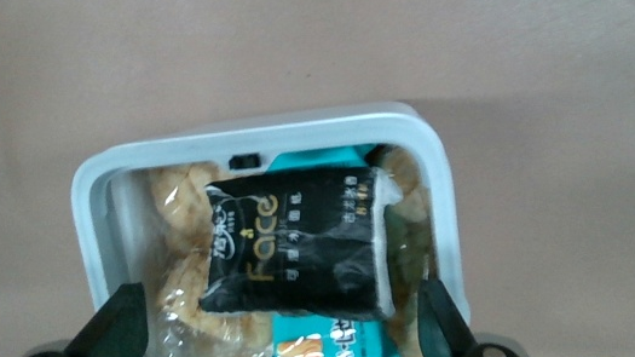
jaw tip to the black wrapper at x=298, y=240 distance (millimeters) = 18
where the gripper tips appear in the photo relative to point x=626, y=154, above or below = below
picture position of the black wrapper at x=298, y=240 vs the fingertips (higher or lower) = higher
